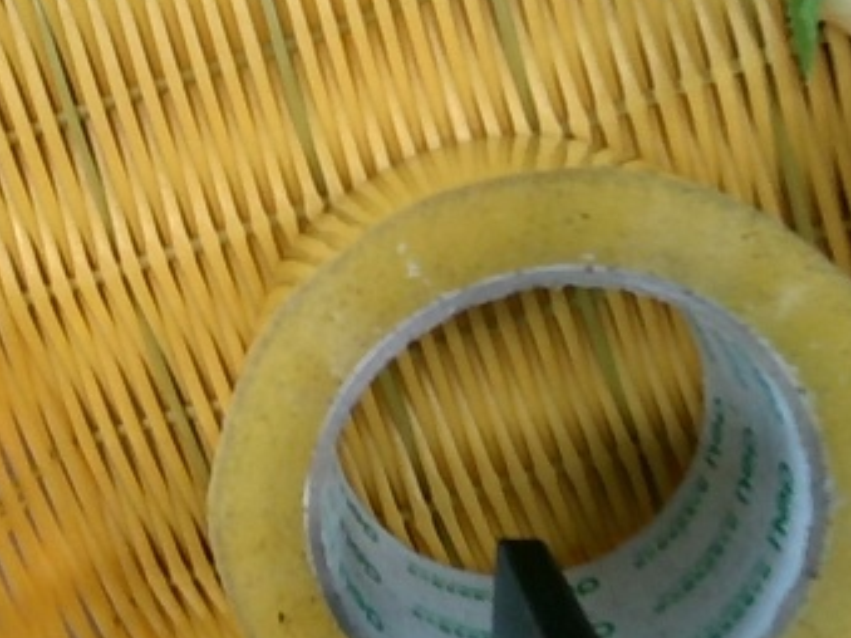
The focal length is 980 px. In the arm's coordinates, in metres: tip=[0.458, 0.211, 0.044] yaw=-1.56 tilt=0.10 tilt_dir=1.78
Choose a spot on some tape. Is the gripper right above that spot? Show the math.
Tape: pixel (578, 229)
Going straight down, the gripper lands at: (218, 561)
Error right in the image ≈ 0.057 m
Error up in the image ≈ 0.057 m
Image right, in the arm's axes = (cos(yaw), sin(yaw)) = (cos(-1.56), sin(-1.56)) = (0.011, -1.000)
Image up, in the arm's axes = (-sin(yaw), cos(yaw)) = (1.000, 0.011)
Move = error right × image right + error up × image up = 0.057 × (0.011, -1.000) + 0.057 × (1.000, 0.011) = (0.058, -0.056) m
New position = tip + move = (0.458, 0.211) + (0.058, -0.056) = (0.516, 0.155) m
Length of the move = √(0.058² + (-0.056)²) = 0.081 m
Lined up (within 0.02 m)? 0.081 ≥ 0.02, so no
